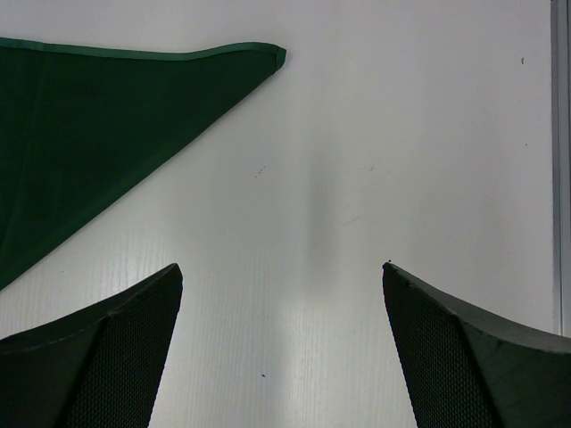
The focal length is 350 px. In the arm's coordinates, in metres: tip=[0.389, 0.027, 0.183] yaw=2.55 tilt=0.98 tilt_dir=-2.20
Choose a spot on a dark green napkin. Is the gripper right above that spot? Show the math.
Dark green napkin: at (94, 118)
Spot straight below the gripper: (271, 258)
Gap right in the image ≈ -0.165 m
Gap up in the image ≈ 0.131 m
Image right, in the arm's axes = (cos(yaw), sin(yaw)) = (cos(2.55), sin(2.55)) = (-0.830, 0.558)
Image up, in the arm's axes = (-sin(yaw), cos(yaw)) = (-0.558, -0.830)
Move = gap right * image right + gap up * image up = -0.165 * (-0.830, 0.558) + 0.131 * (-0.558, -0.830) = (0.064, -0.201) m
Target = tip + move = (0.389, 0.027) + (0.064, -0.201) = (0.453, -0.174) m
Length of the move = sqrt(0.064^2 + (-0.201)^2) = 0.211 m
Lined up (within 0.02 m)? 0.211 >= 0.02, so no
